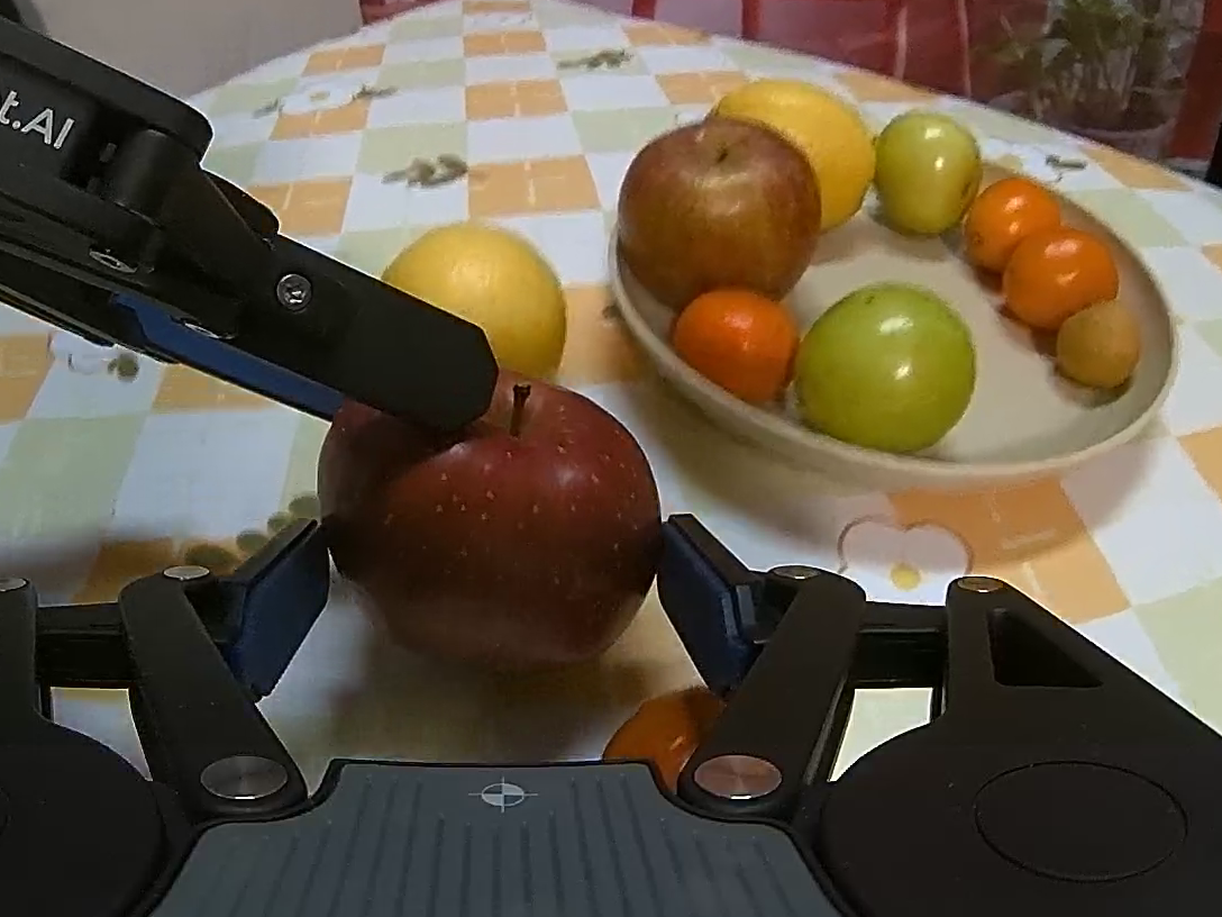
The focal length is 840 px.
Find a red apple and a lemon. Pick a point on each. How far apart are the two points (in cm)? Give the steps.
Red apple: at (509, 545), depth ≈ 12.8 cm
Lemon: at (490, 277), depth ≈ 22.3 cm
Difference across the image ≈ 4.8 cm
Depth difference = 22.3 − 12.8 = 9.5 cm
Distance = √(difference across the image² + depth difference²) = √(4.8² + 9.5²) = 10.6 cm
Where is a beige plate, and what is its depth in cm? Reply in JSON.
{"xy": [1027, 424], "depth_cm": 21.3}
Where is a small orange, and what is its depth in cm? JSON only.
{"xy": [733, 337], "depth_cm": 22.3}
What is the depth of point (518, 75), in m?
0.489
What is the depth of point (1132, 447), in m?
0.202
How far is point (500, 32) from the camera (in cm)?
57.1
